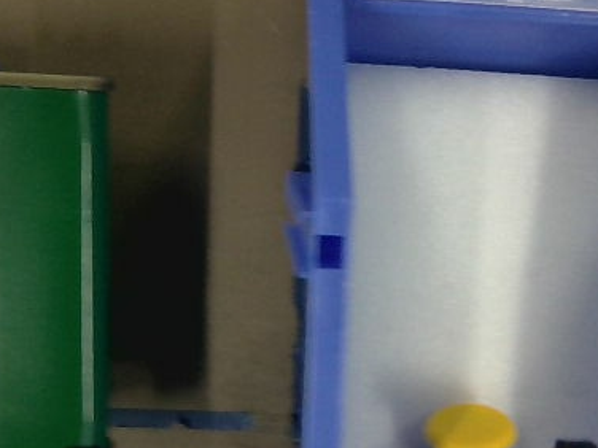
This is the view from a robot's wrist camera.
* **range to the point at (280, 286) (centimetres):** 36.6
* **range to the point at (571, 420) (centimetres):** 35.3
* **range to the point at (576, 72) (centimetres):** 32.4
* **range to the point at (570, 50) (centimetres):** 30.5
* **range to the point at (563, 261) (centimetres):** 33.8
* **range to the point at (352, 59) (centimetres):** 31.3
